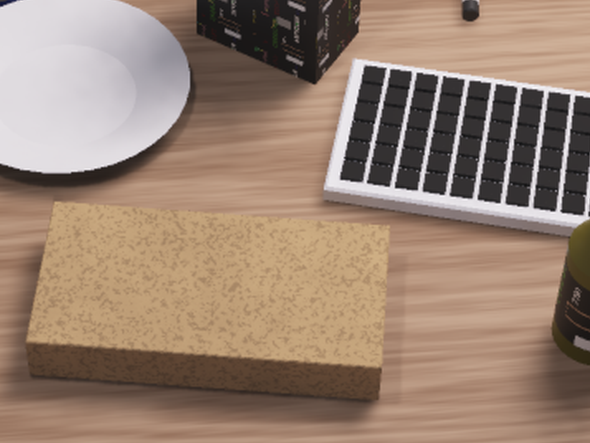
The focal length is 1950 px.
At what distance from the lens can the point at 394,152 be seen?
53.12 inches

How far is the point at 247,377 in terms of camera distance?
4.011ft

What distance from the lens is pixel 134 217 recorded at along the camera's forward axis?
128.1 centimetres

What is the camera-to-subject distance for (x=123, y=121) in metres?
1.380

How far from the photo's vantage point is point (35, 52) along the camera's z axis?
142.4 centimetres
